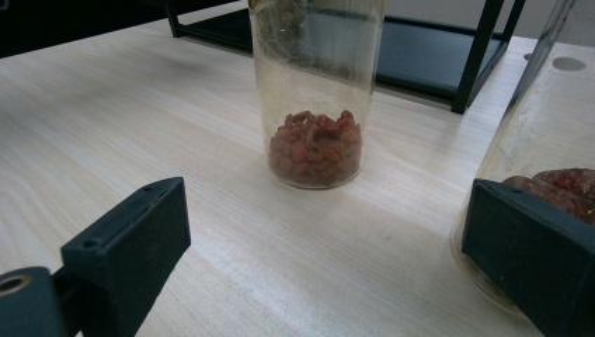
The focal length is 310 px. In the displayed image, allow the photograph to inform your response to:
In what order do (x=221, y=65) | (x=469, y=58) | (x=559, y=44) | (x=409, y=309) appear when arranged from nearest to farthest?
(x=559, y=44), (x=409, y=309), (x=469, y=58), (x=221, y=65)

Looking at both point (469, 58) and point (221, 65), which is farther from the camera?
point (221, 65)

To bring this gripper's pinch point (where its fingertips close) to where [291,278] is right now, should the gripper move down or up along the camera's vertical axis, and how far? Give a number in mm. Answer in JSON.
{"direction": "down", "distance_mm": 44}

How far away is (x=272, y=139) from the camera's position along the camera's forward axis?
0.177 m

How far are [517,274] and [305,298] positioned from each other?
0.275ft

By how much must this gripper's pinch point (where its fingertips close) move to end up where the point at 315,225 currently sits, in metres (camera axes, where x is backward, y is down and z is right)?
(-0.052, 0.024, 0.001)

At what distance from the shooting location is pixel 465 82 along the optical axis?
0.237m

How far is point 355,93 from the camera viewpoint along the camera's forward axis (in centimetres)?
15.5

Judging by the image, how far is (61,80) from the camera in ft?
1.066

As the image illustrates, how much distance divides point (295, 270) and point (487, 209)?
0.292 feet

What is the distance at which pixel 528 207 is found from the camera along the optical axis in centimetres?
7.2

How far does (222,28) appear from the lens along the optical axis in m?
0.434

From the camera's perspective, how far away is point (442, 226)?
16.2 cm

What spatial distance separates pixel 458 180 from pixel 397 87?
13.0cm

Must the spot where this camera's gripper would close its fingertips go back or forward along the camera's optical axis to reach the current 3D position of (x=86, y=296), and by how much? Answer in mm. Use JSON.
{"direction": "back", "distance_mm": 55}

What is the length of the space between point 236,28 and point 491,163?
0.407 m

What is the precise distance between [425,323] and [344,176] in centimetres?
8.8

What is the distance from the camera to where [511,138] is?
10.5cm

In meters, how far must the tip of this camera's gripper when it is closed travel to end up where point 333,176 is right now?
0.069

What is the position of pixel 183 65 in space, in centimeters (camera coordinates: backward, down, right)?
(-35.2, -12.0, -13.2)

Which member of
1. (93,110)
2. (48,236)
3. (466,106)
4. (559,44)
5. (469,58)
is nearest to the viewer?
(559,44)

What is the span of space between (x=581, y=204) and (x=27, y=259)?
23.0 cm

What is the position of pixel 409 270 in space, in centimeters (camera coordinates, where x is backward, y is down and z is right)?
(-14.3, 4.8, 5.3)

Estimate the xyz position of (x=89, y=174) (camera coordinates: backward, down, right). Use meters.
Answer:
(-0.202, 0.004, -0.138)

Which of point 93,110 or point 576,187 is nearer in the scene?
point 576,187

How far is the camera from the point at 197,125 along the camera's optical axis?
247 millimetres

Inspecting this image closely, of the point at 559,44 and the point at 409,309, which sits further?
the point at 409,309
